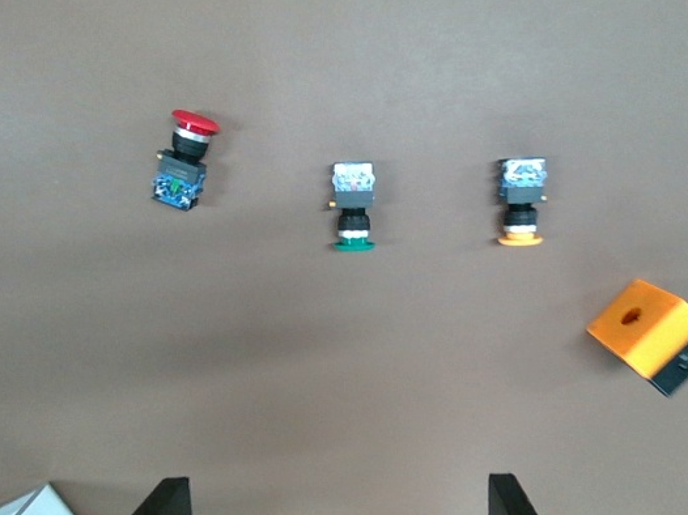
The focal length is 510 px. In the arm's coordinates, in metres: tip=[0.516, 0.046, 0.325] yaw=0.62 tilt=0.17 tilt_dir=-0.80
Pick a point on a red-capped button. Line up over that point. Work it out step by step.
Red-capped button: at (194, 122)
Going straight down, the gripper lands at: (348, 264)
Offset right in the picture ~ -0.122 m
Offset up in the picture ~ 0.127 m
Picture right, in the arm's axes = (cos(yaw), sin(yaw)) = (cos(0.62), sin(0.62)) = (0.814, 0.581)
Picture up, in the arm's axes = (-sin(yaw), cos(yaw)) = (-0.581, 0.814)
Move = offset right * picture right + offset up * picture up = -0.122 * (0.814, 0.581) + 0.127 * (-0.581, 0.814) = (-0.173, 0.032) m
New position = tip + move = (0.516, 0.046) + (-0.173, 0.032) = (0.343, 0.078) m
Distance to move = sqrt((-0.173)**2 + 0.032**2) = 0.176 m
Lined up before the move (within 0.02 m)? 0.176 >= 0.02, so no
